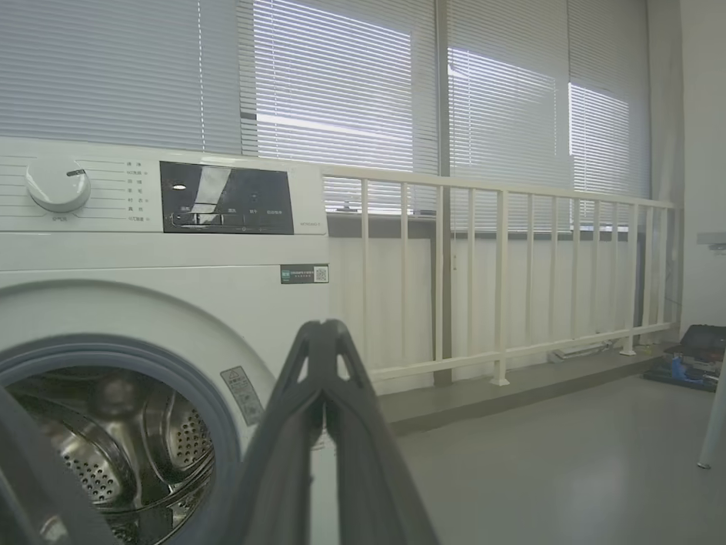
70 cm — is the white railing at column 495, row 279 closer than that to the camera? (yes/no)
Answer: No.
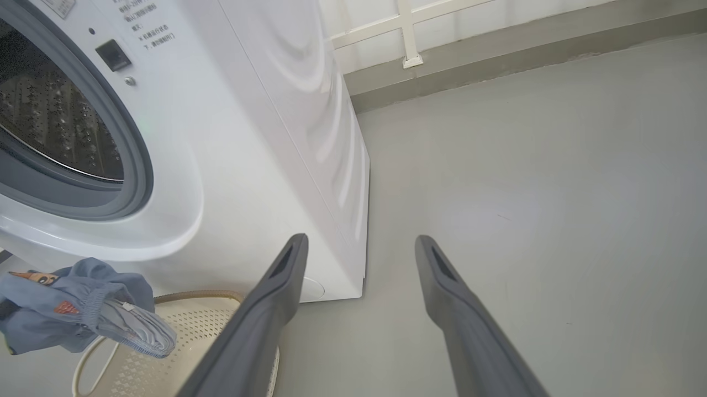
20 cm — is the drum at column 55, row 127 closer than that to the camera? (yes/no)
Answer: No.
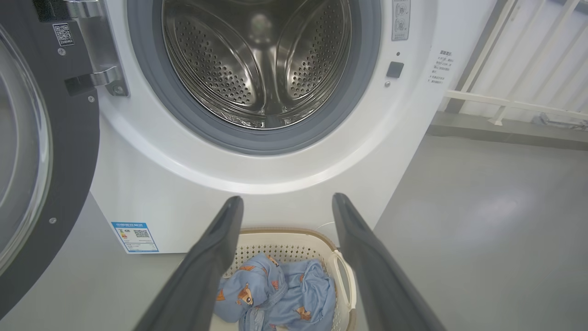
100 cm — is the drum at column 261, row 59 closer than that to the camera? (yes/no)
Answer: Yes.
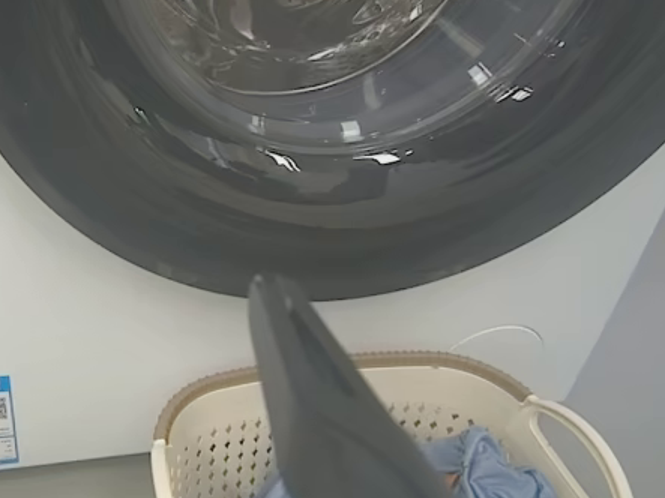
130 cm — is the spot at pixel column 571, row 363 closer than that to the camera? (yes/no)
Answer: Yes.
